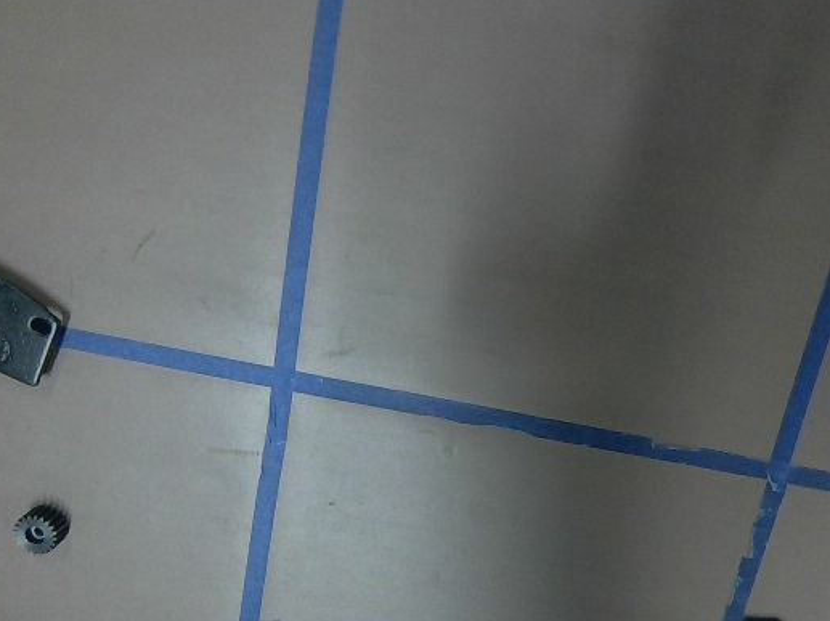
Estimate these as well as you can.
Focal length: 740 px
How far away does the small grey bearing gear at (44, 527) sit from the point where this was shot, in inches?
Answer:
14.2in.
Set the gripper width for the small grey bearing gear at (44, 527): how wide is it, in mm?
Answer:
25mm.
